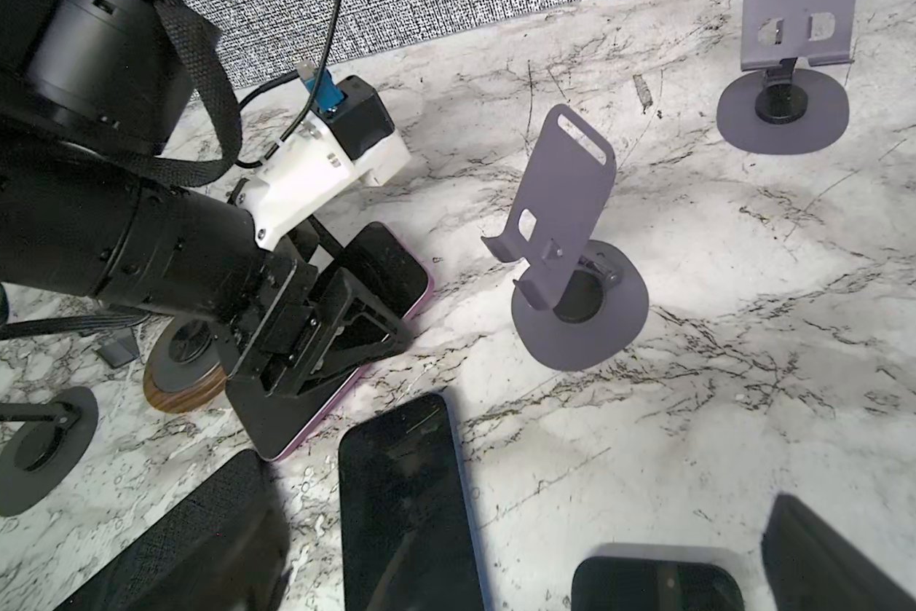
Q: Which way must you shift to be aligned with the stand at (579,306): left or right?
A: right
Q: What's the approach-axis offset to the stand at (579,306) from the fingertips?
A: 0.192m
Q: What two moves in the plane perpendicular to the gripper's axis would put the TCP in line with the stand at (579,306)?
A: 0.028m right, 0.075m down
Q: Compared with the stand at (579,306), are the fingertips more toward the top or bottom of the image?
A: bottom
